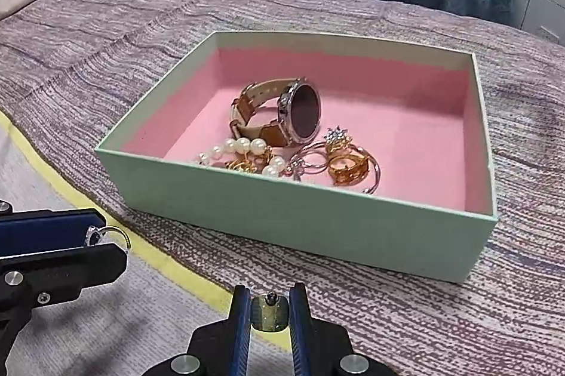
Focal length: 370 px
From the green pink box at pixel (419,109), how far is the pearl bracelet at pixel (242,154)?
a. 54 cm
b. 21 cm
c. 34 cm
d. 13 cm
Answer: d
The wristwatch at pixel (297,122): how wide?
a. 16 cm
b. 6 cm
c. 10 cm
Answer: b
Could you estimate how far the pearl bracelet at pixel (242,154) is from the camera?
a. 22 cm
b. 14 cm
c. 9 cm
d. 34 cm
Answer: a
